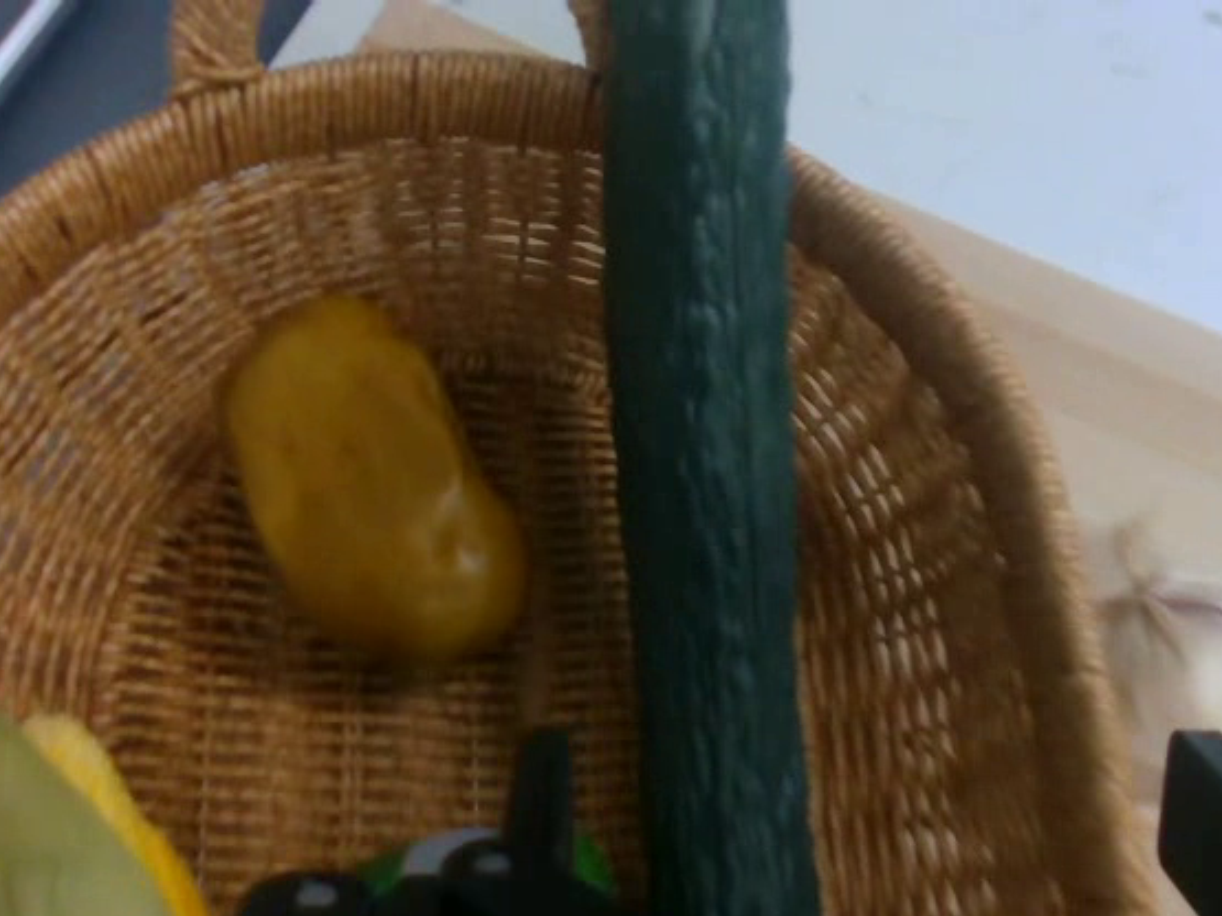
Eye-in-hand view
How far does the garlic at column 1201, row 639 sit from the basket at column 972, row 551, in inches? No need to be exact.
About 2 inches
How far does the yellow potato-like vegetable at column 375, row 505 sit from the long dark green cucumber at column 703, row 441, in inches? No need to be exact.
About 3 inches
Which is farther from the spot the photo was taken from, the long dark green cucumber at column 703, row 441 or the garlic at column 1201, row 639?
The garlic
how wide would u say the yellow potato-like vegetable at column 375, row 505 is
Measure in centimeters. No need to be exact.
About 5 centimeters
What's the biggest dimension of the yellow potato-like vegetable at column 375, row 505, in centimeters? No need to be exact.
About 9 centimeters
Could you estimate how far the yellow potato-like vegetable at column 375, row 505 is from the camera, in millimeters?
About 282 millimeters
